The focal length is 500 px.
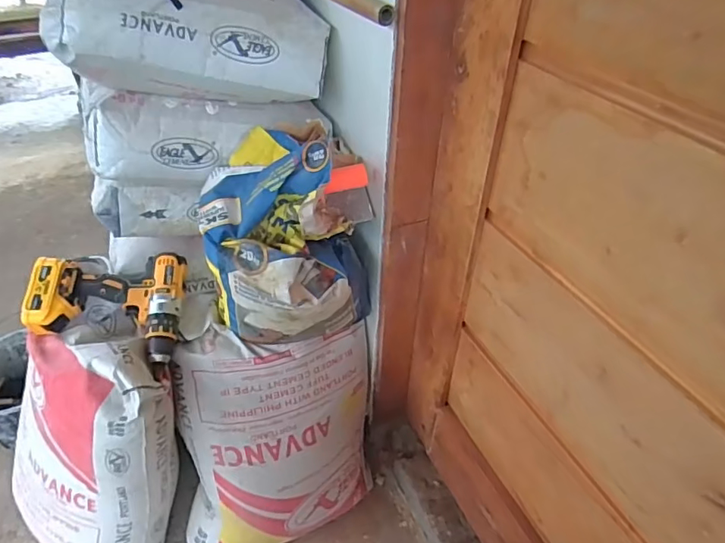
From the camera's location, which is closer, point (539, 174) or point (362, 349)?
point (539, 174)

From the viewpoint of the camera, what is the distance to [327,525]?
3.447 ft

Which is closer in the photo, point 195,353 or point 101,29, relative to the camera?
point 101,29

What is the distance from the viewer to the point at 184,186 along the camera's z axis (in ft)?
2.714

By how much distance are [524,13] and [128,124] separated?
0.528m

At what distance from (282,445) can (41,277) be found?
483 millimetres

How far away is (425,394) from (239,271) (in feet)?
1.643

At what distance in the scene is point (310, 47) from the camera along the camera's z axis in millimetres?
725

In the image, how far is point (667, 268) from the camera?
453 mm

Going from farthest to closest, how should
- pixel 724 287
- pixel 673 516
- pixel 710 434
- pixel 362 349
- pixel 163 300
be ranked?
pixel 362 349
pixel 163 300
pixel 673 516
pixel 710 434
pixel 724 287

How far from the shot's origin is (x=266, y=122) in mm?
773

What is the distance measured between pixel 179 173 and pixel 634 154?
0.593 meters

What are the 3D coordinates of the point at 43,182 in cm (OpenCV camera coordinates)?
(-133.9, -37.3, 206.2)

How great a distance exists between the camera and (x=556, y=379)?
2.126ft

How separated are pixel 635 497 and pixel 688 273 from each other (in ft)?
0.941

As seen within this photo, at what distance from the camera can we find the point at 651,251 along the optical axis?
0.462 m

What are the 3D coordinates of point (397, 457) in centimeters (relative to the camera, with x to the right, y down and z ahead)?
(7.6, 41.4, 115.0)

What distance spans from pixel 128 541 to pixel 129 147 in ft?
2.266

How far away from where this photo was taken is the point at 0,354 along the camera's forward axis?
3.935ft

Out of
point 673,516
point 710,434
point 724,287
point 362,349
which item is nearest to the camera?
point 724,287

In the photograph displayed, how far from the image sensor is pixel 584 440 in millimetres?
633

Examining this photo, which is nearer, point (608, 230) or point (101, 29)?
point (608, 230)

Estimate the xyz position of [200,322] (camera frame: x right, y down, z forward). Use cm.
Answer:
(-28.2, 8.7, 87.2)
